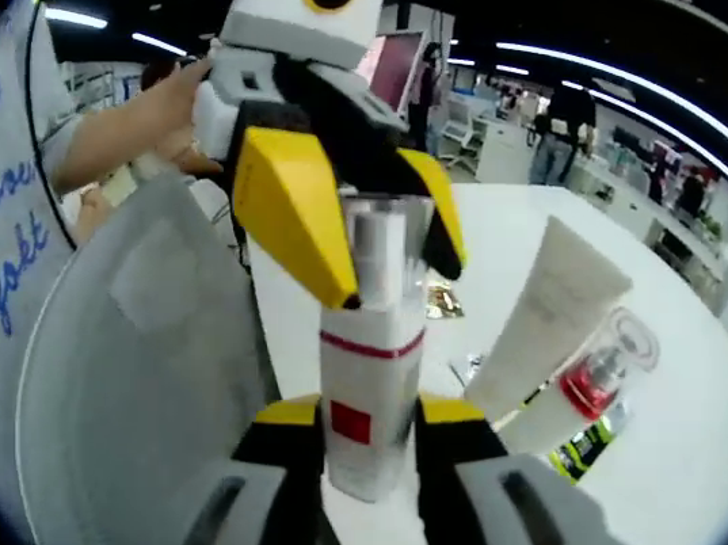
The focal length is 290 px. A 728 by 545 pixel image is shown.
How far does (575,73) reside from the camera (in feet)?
9.138

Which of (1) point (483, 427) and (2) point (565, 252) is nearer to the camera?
(1) point (483, 427)

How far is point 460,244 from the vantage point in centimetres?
8.3

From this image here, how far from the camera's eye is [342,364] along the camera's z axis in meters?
0.084

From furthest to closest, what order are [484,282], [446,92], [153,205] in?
1. [446,92]
2. [484,282]
3. [153,205]

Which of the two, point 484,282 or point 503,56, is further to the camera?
point 503,56

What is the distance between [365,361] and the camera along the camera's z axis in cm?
8.1

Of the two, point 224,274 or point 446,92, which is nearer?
point 224,274

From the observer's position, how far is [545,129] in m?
1.775

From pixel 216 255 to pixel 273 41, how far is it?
0.240 m

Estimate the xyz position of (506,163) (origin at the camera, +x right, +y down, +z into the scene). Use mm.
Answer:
(1440, -1110, 2484)

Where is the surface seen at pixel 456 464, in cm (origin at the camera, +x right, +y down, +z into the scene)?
(2.4, 5.1, 6.0)

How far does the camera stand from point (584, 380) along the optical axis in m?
0.110

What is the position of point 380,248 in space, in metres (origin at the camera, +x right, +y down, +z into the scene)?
(0.004, -0.006, 0.071)

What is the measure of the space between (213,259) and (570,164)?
8.051ft

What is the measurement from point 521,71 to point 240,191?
18.064ft

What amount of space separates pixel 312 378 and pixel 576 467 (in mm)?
275

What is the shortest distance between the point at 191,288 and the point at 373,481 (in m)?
0.218

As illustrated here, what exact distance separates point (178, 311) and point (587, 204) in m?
1.224

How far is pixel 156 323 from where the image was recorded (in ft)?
0.554

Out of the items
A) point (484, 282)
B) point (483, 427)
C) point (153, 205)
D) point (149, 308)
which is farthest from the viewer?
point (484, 282)

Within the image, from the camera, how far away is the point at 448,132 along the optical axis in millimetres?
3098

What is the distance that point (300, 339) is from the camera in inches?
10.93
